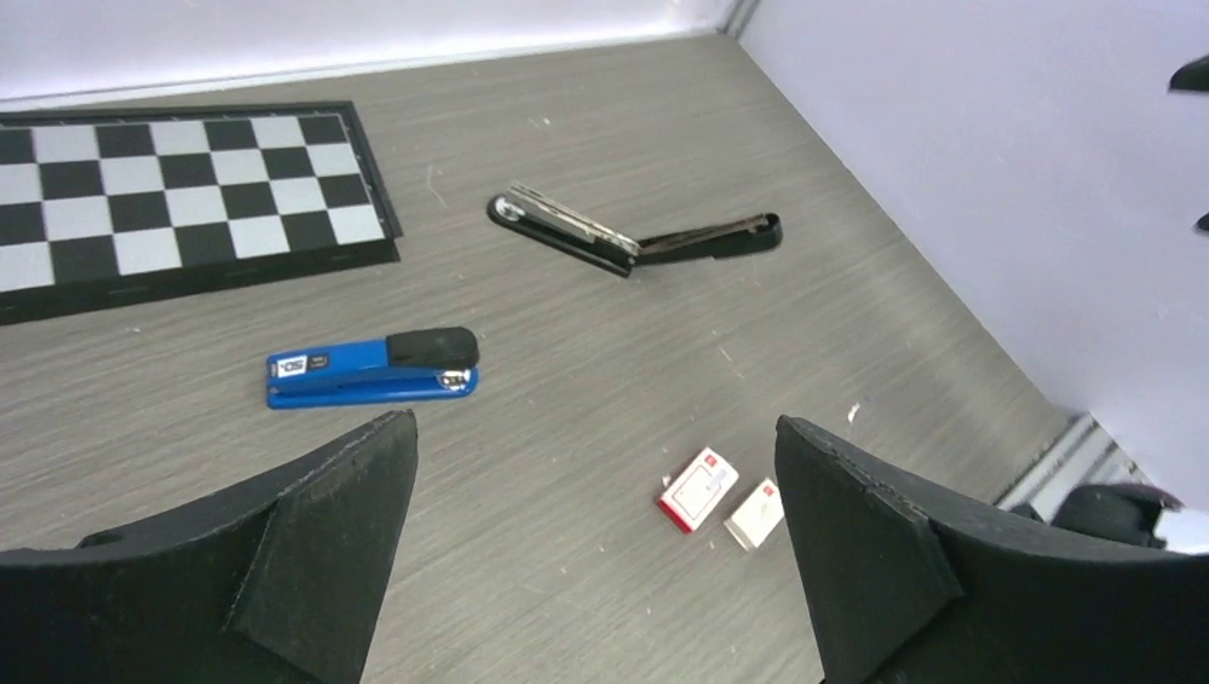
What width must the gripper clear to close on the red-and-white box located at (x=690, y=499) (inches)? 1.6in.
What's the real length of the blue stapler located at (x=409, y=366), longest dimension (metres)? 0.144m.
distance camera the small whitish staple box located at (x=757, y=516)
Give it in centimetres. 50.8cm.
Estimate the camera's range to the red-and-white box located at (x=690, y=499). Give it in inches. 19.5in.
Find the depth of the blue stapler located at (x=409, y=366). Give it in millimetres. 439mm.
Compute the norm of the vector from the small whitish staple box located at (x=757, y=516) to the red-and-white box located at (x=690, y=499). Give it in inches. 2.4in.
